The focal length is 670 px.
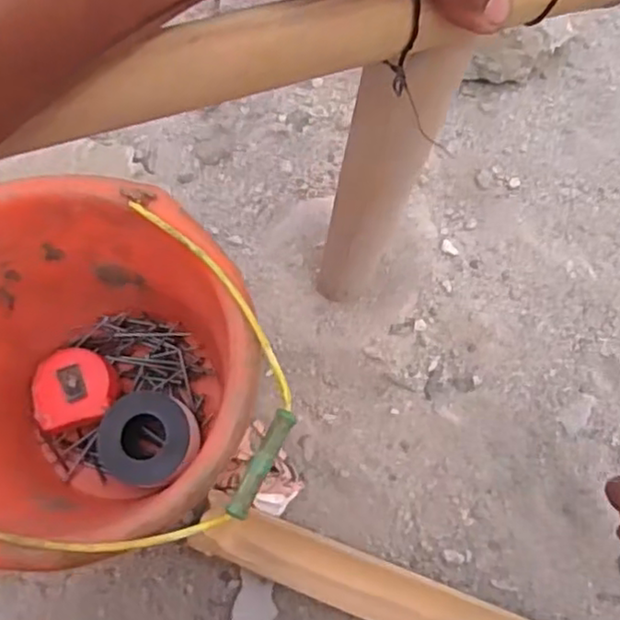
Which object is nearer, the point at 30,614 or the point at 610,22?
the point at 30,614

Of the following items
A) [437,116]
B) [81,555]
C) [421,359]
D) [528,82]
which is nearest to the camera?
[437,116]

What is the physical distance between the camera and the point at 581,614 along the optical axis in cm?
55.8

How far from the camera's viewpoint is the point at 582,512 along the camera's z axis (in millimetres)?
588

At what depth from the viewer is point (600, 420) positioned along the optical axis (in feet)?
2.01

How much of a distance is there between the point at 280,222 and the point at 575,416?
1.143ft

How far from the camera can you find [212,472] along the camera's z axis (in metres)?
0.45

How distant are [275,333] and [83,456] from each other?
220 mm

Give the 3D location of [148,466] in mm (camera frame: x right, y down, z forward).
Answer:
(-144, 141, 596)

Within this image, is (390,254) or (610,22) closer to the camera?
(390,254)

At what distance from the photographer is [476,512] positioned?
596mm

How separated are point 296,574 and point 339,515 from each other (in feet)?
0.21

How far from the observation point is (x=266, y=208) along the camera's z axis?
27.96 inches

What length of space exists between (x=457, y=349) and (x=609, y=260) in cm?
17.6

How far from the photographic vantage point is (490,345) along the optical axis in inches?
25.11

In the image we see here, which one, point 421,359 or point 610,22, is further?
point 610,22

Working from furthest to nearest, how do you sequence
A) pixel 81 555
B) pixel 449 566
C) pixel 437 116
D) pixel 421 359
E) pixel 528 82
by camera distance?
pixel 528 82, pixel 421 359, pixel 449 566, pixel 81 555, pixel 437 116

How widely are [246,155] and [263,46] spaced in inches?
18.57

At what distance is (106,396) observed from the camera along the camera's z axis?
0.62 m

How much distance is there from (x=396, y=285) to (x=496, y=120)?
20.5 centimetres

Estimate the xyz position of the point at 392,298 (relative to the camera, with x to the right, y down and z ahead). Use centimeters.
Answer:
(8.2, -1.1, 66.4)

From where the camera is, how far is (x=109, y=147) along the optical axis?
71.5cm

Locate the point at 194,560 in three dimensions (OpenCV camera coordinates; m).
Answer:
(-0.107, 0.233, 0.614)
